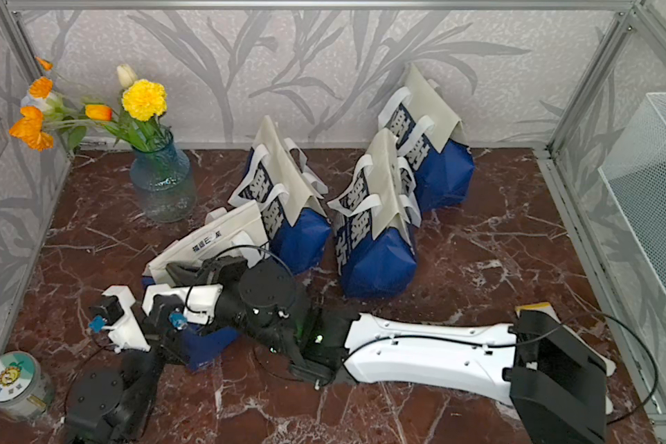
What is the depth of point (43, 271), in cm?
101.4
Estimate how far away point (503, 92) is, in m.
1.17
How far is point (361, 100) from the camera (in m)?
1.19
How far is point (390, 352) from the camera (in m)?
0.54
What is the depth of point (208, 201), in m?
1.14
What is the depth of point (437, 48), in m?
1.07
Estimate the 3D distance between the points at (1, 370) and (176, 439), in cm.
29.6
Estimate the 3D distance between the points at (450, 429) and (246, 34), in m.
0.82
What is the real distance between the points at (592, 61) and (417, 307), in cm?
64.7
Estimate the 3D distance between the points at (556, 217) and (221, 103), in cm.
78.8
